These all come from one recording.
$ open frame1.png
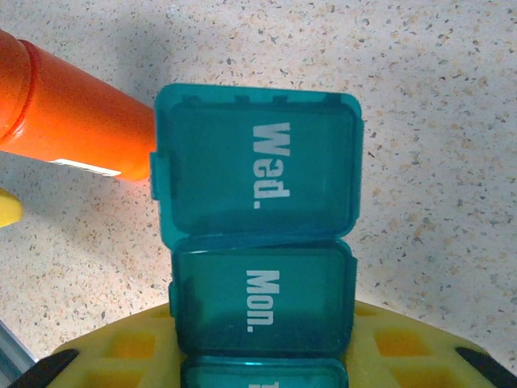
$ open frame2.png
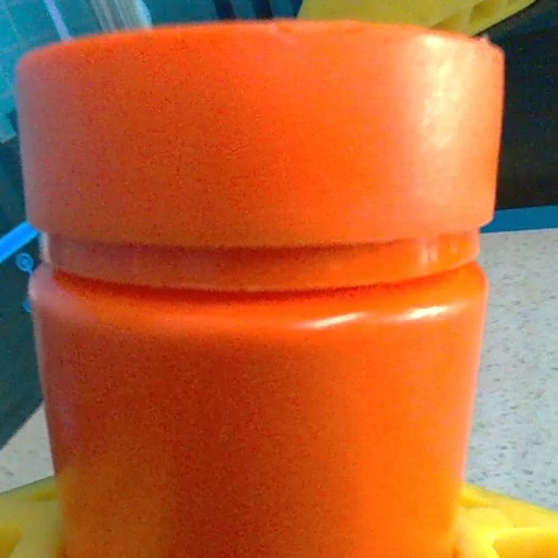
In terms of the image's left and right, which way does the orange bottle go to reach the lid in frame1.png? Right
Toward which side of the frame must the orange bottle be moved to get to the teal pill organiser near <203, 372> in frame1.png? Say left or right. Right
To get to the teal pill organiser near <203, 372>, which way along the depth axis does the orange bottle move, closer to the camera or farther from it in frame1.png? Closer
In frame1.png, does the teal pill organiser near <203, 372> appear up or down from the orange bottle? Down
